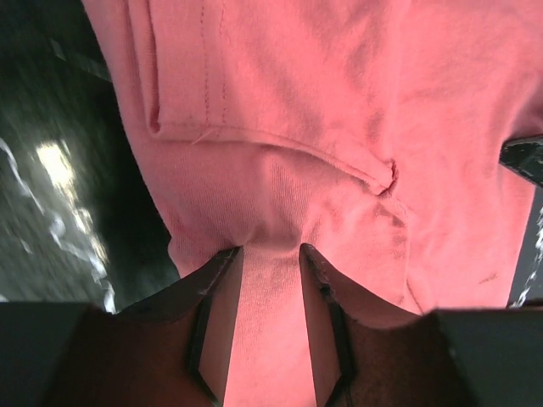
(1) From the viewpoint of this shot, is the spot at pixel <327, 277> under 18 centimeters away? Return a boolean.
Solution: True
